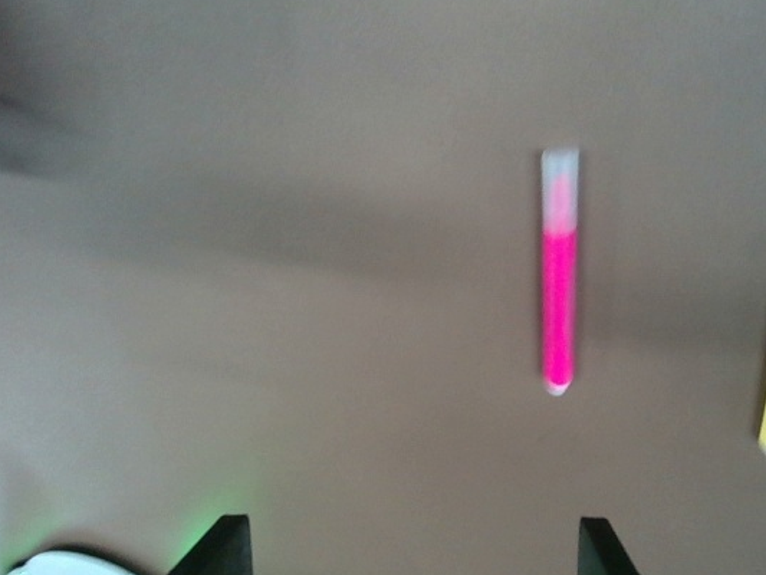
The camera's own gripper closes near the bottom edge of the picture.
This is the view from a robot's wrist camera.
Question: Do you know how far the fingertips are from the pink marker at x=556, y=299? (Unit: millimetres) No need to be exact.
Answer: Around 153 mm.

